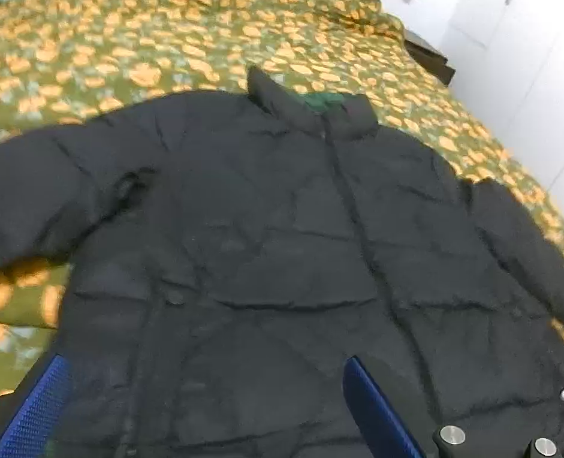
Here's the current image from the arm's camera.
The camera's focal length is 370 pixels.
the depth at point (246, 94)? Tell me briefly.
50.5 centimetres.
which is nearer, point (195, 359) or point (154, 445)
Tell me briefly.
It looks like point (154, 445) is nearer.
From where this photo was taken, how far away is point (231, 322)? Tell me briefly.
It's 24.4 centimetres away.
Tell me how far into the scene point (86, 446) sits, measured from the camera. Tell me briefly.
15.7 centimetres or so.
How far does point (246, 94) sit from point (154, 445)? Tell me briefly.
Roughly 45.9 centimetres in a straight line.
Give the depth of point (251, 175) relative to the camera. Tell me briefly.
36.0 centimetres.
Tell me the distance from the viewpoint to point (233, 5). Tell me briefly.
About 103.1 centimetres from the camera.
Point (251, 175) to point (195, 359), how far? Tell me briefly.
Approximately 19.8 centimetres.
